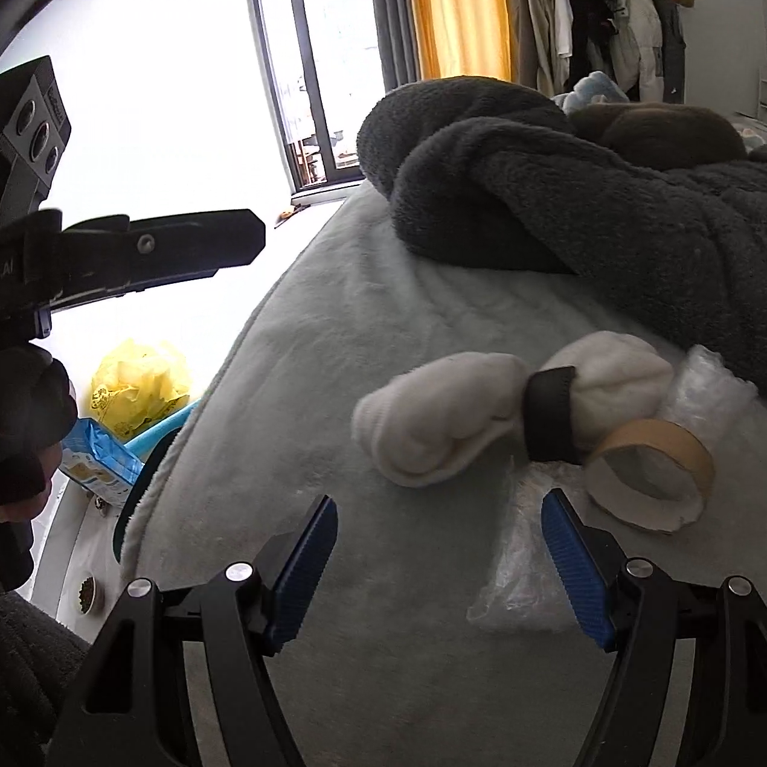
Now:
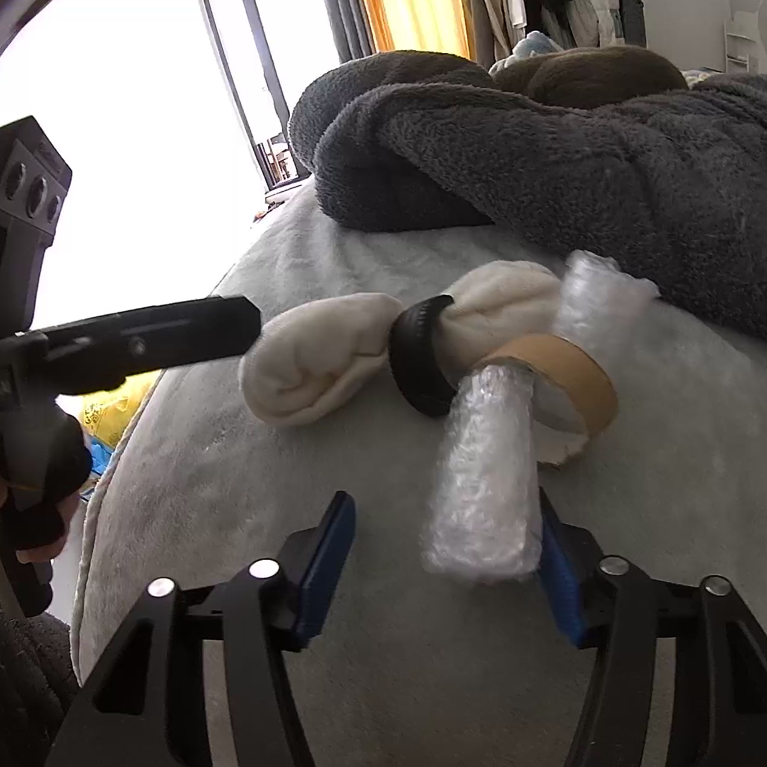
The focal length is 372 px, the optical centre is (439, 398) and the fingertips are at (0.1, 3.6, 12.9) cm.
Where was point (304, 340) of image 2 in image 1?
[457, 405]
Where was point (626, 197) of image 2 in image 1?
[709, 277]
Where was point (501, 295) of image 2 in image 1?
[623, 374]
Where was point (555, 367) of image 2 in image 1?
[682, 454]
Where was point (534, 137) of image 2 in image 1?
[632, 203]
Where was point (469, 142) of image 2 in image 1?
[573, 197]
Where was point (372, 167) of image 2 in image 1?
[456, 198]
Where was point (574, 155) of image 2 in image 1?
[667, 228]
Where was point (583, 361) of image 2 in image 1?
[698, 447]
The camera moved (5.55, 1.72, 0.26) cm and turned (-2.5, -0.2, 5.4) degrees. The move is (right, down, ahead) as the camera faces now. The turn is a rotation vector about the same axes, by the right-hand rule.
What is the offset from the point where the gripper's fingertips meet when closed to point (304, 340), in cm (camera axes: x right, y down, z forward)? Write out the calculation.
Same point in image 1: (457, 405)
Lens distortion: small
Corrected for the turn = (457, 405) rotated by (2.5, 0.2, -5.4) degrees = (458, 387)
Shift in x = 458 - 304 = 154 px
Pixels from centre = 458 - 439 = 19 px
Depth = (focal length * move right - pixels from centre * move ahead) / shift = (372 * 5.55 - 19 * 0.26) / 154 = (2064.6 - 4.94) / 154 = 2059.66 / 154 = 13.4 cm
Right of the camera ~ -5.2 cm
Down from the camera ~ -2.2 cm
Offset = (right, down, depth) - fingertips = (-5.2, -2.2, 13.4) - (0.1, 3.6, 12.9) = (-5.3, -5.8, 0.5) cm
Between the fingers? no
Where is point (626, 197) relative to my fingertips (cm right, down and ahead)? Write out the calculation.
Same point in image 1: (709, 277)
Lens distortion: too large to triangulate
Depth ~ 17.7 cm
Right of the camera ~ 11.2 cm
Down from the camera ~ -12.0 cm
Offset = (right, down, depth) - fingertips = (11.2, -12.0, 17.7) - (0.1, 3.6, 12.9) = (11.1, -15.6, 4.8) cm
Between the fingers? no
